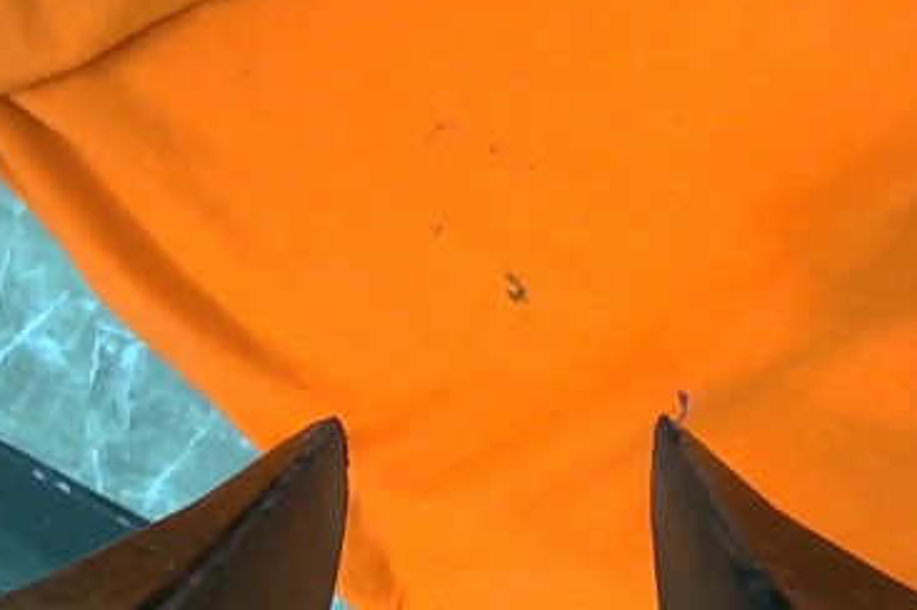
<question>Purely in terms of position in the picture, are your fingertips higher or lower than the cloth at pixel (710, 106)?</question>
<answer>The fingertips are lower in the picture.</answer>
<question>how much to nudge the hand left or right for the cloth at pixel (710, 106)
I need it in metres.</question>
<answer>For the cloth at pixel (710, 106): 0.046 m right.</answer>
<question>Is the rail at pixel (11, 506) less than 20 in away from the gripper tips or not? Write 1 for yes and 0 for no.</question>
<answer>1</answer>
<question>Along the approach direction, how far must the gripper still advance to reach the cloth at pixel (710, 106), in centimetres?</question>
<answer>Approx. 10.1 cm.</answer>
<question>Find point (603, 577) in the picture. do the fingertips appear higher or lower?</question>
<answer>In the picture, the fingertips appear higher than point (603, 577).</answer>
